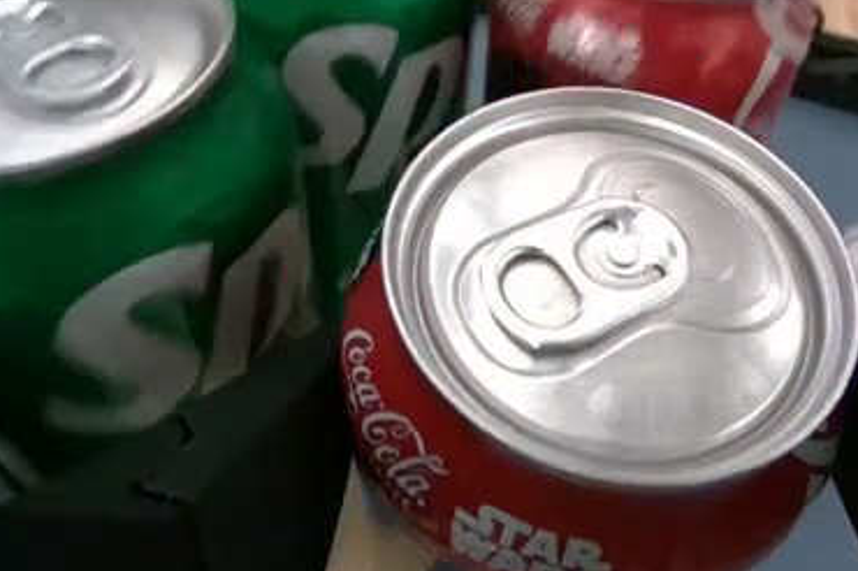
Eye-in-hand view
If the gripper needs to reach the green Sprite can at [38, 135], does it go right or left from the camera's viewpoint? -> Left
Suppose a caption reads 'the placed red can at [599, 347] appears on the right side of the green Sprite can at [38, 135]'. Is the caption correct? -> Yes
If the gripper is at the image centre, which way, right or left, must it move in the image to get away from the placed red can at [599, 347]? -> Left
